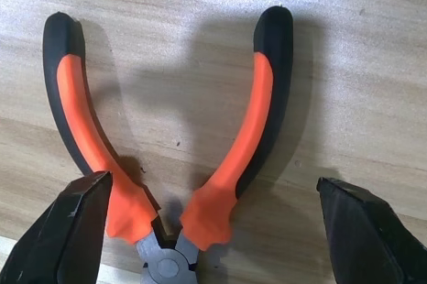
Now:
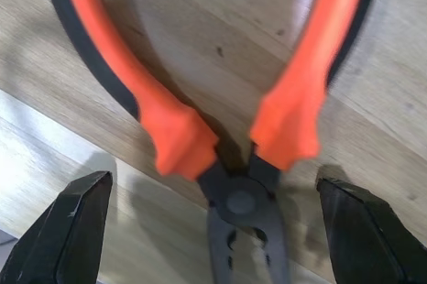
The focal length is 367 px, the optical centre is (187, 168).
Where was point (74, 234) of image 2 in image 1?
on the gripper
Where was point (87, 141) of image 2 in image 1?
hidden
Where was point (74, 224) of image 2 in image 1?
on the gripper
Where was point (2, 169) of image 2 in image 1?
out of view
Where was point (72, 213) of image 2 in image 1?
on the gripper
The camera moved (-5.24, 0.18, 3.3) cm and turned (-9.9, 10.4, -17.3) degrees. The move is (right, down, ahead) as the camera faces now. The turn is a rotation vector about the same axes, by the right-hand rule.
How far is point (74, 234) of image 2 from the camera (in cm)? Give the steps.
Same point in image 1: it moves with the camera, so can't triangulate
Estimated depth ~ 8.9 cm
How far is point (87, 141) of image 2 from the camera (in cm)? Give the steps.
Same point in image 1: hidden, so can't triangulate
Estimated depth ~ 13.2 cm
